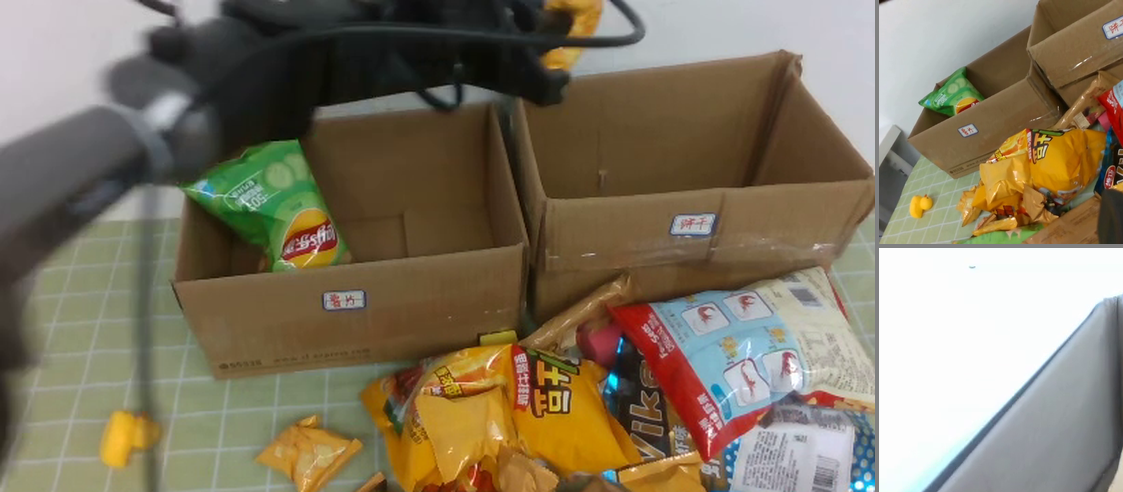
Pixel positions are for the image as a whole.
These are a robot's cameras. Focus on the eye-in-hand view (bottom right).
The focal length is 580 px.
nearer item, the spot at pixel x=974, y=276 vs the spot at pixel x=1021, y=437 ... The spot at pixel x=974, y=276.
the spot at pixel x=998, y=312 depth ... 373 mm.
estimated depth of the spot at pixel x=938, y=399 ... 356 mm.
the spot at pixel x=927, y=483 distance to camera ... 377 mm.
